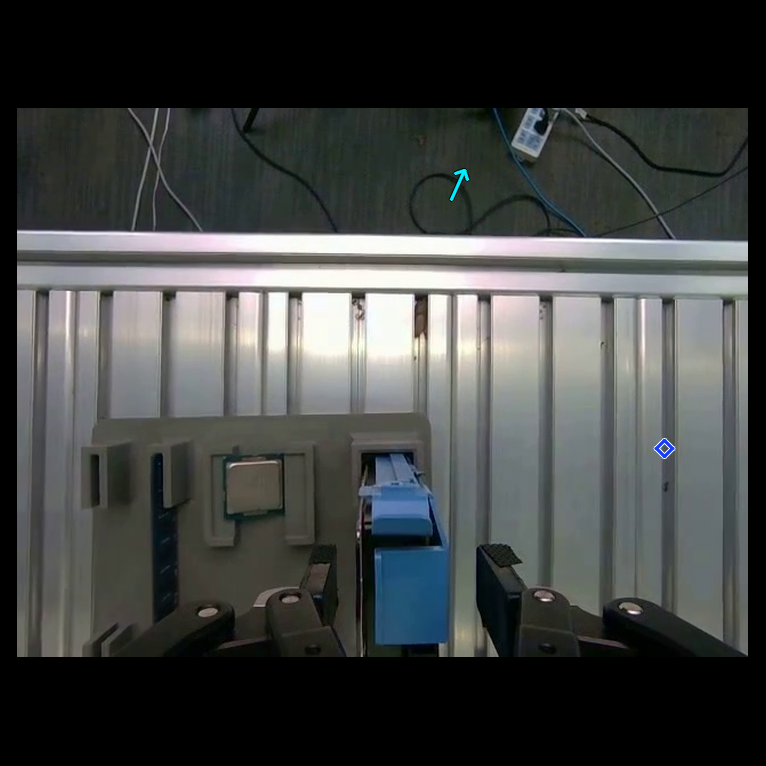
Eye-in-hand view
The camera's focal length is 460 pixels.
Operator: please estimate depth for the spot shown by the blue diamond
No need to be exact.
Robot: The photo places the spot shown by the blue diamond at a depth of 12 inches.
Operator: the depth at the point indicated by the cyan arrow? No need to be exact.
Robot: The distance from the camera to the point indicated by the cyan arrow is 45 inches.
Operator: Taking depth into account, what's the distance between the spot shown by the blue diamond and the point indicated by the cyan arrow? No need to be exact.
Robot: In the real scene, the spot shown by the blue diamond and the point indicated by the cyan arrow are separated by 41 inches, point to point.
